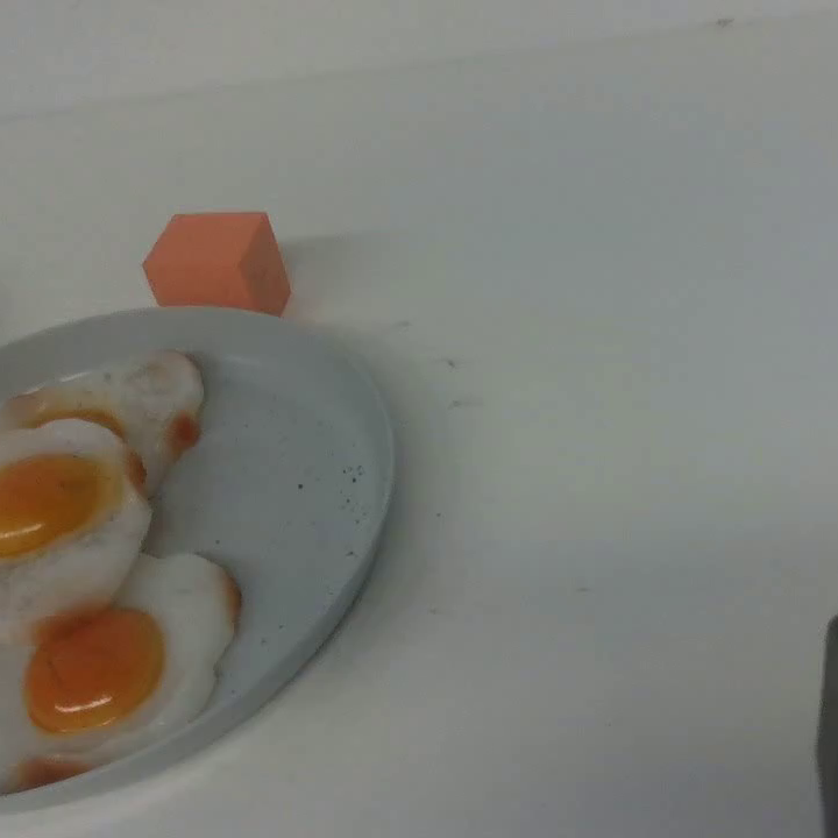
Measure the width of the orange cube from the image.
Around 1.3 inches

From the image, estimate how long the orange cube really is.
Around 1.9 inches

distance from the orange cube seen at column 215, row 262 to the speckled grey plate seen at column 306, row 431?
Around 2.8 inches

